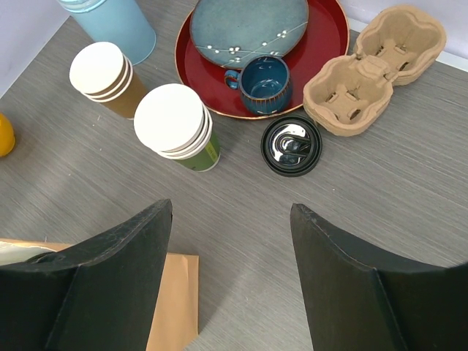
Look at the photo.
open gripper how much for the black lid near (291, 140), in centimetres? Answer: I'd say 8.6 centimetres.
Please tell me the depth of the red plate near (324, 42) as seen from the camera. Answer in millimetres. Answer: About 492 millimetres.
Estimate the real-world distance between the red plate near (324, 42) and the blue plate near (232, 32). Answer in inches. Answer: Around 6.4 inches.
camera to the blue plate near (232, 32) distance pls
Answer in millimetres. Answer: Roughly 520 millimetres from the viewpoint.
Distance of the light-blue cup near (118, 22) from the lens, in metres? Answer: Approximately 0.473 metres.
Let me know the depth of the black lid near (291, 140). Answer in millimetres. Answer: Around 409 millimetres.
